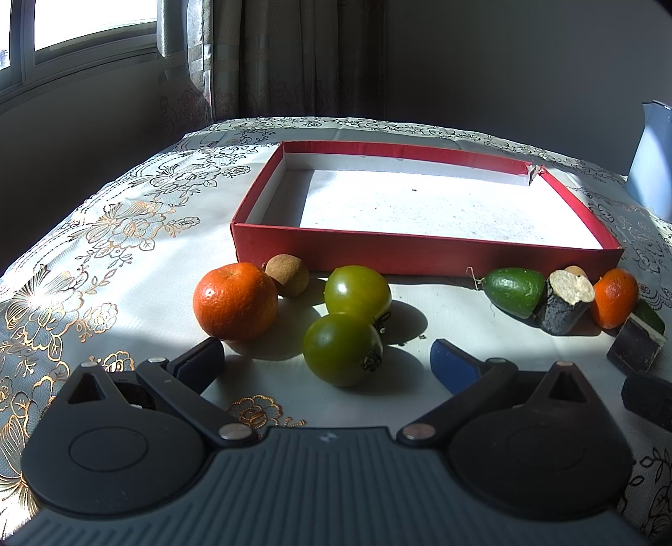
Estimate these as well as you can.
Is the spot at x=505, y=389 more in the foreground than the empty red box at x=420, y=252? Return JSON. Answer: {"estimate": true}
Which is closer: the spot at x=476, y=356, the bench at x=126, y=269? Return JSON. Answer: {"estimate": "spot at x=476, y=356"}
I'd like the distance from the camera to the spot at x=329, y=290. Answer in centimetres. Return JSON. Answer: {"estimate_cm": 15.8}
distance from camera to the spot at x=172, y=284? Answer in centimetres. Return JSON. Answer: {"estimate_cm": 19.0}
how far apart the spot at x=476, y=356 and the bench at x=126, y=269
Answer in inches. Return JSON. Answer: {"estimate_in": 9.5}
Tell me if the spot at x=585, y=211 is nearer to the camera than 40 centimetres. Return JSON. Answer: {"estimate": true}
